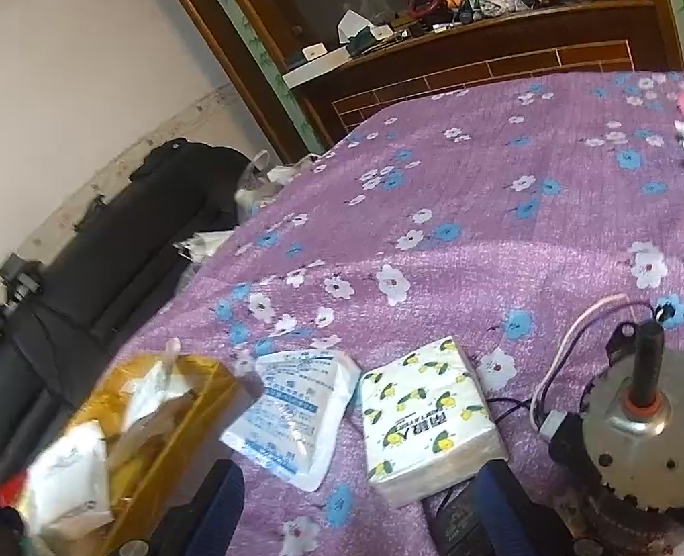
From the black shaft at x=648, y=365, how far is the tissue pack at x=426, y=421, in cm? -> Straight line: 9.3 centimetres.
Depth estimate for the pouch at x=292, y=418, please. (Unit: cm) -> About 20.5 centimetres.
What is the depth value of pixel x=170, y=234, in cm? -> I'd say 127.9 centimetres.
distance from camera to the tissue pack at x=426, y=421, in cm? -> Its depth is about 15.4 centimetres.
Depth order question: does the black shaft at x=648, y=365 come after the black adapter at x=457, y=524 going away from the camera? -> no
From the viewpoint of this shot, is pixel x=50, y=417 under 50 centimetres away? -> no
